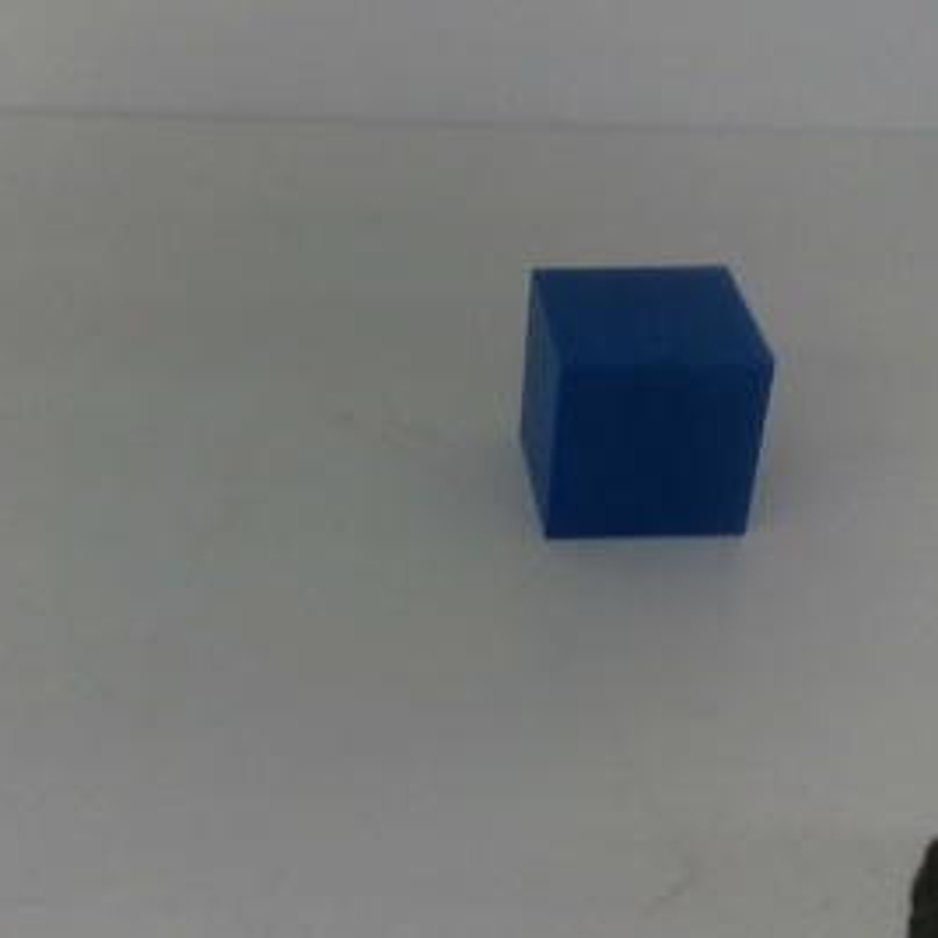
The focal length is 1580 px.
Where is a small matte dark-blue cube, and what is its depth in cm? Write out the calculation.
Position in the image: (642, 400)
Edge pixels: (649, 267), (649, 537)
Span in pixels = 537 - 267 = 270 px
Actual span: about 6.9 cm
Distance from the camera = focal length * actual span / span in pixels = 1580 * 6.9 / 270 = 40.4 cm
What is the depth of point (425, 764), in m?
0.33
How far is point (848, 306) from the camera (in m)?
0.50
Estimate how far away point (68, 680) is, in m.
0.35
